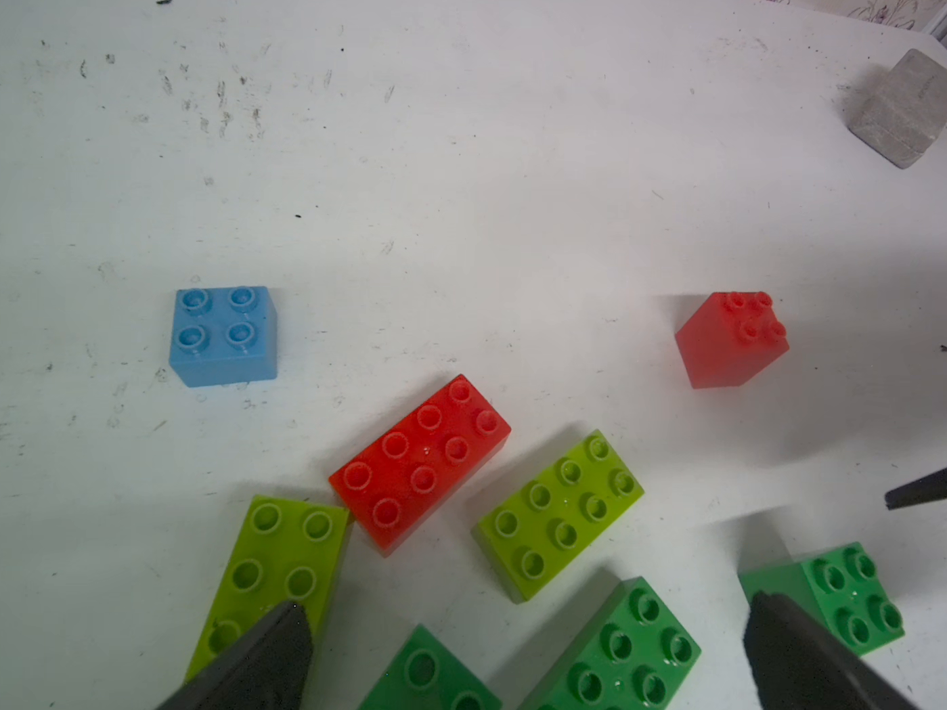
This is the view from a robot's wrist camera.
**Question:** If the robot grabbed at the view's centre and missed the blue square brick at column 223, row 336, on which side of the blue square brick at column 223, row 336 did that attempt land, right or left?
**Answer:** right

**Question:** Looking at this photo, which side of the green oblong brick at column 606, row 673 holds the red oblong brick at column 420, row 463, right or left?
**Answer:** left

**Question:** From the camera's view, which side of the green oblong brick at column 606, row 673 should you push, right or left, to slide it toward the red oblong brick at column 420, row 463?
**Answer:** right

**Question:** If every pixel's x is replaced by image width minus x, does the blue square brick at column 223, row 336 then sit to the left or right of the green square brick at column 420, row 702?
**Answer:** right

